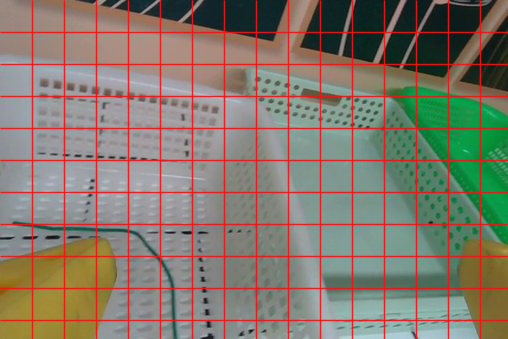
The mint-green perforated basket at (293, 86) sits 42.8 cm from the gripper's fingertips.
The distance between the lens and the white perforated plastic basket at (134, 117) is 34.9 cm.
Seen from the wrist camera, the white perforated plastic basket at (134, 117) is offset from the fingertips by 15.0 cm to the left.
